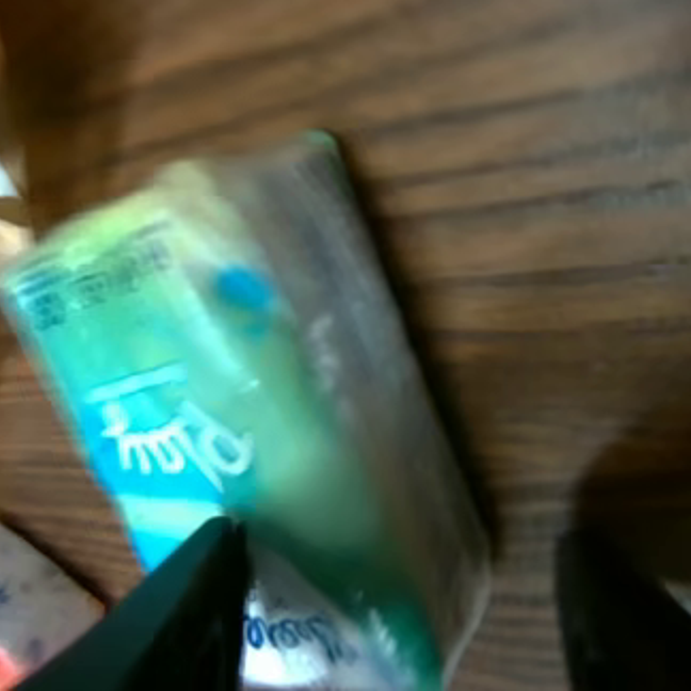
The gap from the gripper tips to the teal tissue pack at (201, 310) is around 4cm.
